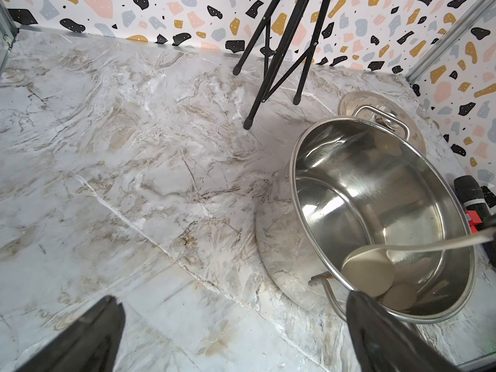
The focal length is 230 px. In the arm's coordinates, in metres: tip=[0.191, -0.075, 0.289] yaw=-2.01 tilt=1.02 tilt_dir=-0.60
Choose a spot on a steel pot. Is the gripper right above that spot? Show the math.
Steel pot: at (359, 191)
Spot straight below the gripper: (186, 316)
Gap right in the picture ≈ 0.316 m
Gap up in the picture ≈ 0.200 m
Picture right, in the arm's axes = (cos(yaw), sin(yaw)) = (cos(-2.01), sin(-2.01)) = (-0.425, -0.905)
Picture up, in the arm's axes = (-sin(yaw), cos(yaw)) = (0.905, -0.425)
Move = gap right · picture right + gap up · picture up = 0.316 · (-0.425, -0.905) + 0.200 · (0.905, -0.425) = (0.047, -0.371) m
Goal = tip + move = (0.191, -0.075) + (0.047, -0.371) = (0.238, -0.446) m
Distance to move = √(0.047² + (-0.371)²) = 0.374 m
Lined up (within 0.02 m)? 0.374 ≥ 0.02, so no
